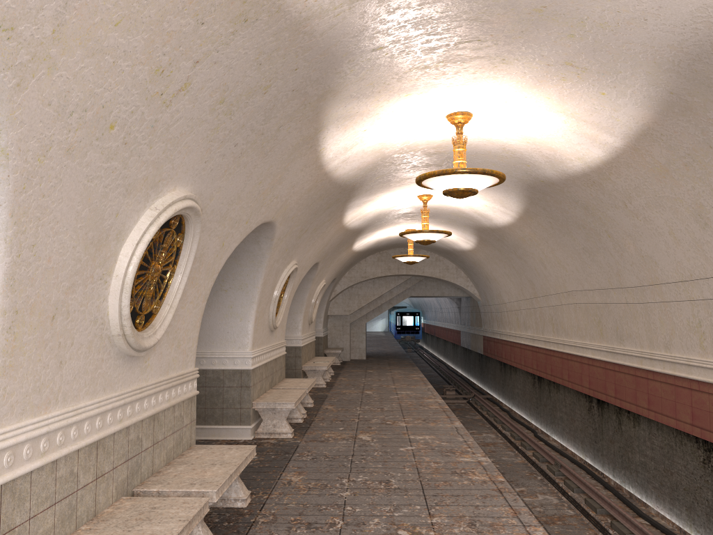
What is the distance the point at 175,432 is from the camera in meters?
5.39

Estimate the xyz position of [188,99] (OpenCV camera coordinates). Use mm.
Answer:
(-987, -987, 3624)

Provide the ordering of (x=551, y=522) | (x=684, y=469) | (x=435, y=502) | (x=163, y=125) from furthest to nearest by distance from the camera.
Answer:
(x=551, y=522), (x=684, y=469), (x=435, y=502), (x=163, y=125)

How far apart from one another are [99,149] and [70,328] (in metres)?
1.04

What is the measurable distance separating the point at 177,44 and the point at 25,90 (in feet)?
3.04

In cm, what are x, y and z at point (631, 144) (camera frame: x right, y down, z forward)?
(283, -127, 637)

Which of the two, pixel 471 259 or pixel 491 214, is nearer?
pixel 491 214

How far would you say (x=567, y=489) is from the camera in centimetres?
980

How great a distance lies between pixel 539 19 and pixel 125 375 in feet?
13.2

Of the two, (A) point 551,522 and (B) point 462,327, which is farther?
(B) point 462,327

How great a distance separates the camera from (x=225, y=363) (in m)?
8.72

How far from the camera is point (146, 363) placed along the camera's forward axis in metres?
4.70

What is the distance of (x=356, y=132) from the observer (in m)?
6.72

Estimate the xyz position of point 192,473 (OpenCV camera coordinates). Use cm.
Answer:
(-129, 162, 487)

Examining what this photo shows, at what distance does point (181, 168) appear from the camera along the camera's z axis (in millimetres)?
4156

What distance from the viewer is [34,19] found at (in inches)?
88.3

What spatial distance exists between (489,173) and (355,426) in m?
4.85

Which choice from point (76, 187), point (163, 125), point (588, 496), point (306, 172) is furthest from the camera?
point (588, 496)

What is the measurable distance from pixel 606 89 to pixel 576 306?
654 centimetres

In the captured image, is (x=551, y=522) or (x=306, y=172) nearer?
(x=306, y=172)

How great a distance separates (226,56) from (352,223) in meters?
9.06

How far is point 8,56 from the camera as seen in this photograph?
2236mm

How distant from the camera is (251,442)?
8.43 meters
